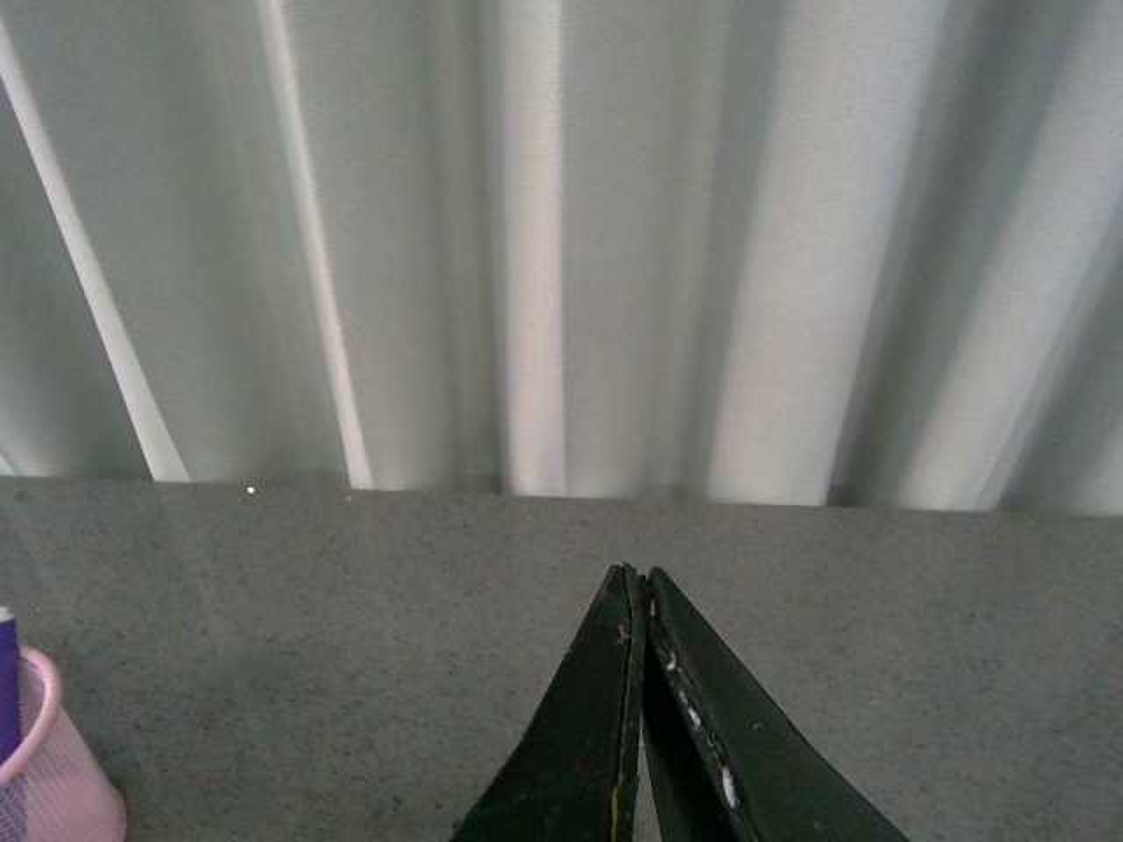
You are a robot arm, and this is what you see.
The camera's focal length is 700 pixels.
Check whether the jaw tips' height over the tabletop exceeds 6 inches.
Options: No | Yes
Yes
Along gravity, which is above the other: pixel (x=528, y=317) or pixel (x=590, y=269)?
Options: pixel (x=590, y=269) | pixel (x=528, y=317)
pixel (x=590, y=269)
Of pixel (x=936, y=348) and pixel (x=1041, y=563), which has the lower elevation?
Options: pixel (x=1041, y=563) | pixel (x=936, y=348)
pixel (x=1041, y=563)
